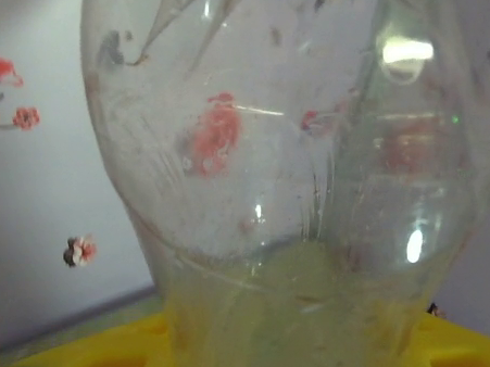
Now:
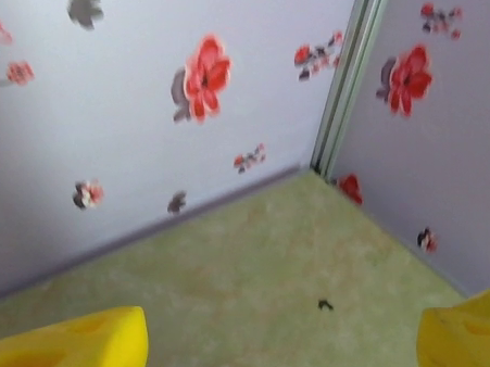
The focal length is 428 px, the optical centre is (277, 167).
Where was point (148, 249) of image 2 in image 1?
[138, 315]
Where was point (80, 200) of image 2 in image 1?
[71, 257]
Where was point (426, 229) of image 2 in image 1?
[432, 304]
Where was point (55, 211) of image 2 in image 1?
[43, 268]
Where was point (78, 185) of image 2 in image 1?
[71, 240]
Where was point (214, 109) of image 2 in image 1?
[219, 168]
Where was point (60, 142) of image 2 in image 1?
[57, 193]
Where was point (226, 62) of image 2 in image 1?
[235, 121]
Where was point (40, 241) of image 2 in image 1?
[22, 301]
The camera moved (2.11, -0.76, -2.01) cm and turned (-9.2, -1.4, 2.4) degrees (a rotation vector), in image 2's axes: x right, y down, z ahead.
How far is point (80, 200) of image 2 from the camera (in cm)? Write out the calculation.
Same point in image 1: (71, 257)
Lens distortion: small
With the camera's turn undone = (71, 257) rotated by (9.2, 1.4, -2.4) degrees = (90, 194)
Parallax in x = 90 − 80 = 10 px
Pixels from centre = 90 − 277 = -187 px
Depth = (focal length × move right − pixels from centre × move ahead) ÷ parallax = (428 × 2.11 − (-187) × (-2.01)) ÷ 10 = (903.08 − 375.87) ÷ 10 = 527.21 ÷ 10 = 52.7 cm
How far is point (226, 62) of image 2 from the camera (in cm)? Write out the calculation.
Same point in image 1: (235, 121)
Lens distortion: small
With the camera's turn undone = (235, 121) rotated by (9.2, 1.4, -2.4) degrees = (241, 51)
Parallax in x = 241 − 226 = 15 px
Pixels from centre = 241 − 277 = -36 px
Depth = (focal length × move right − pixels from centre × move ahead) ÷ parallax = (428 × 2.11 − (-36) × (-2.01)) ÷ 15 = (903.08 − 72.36) ÷ 15 = 830.72 ÷ 15 = 55.4 cm
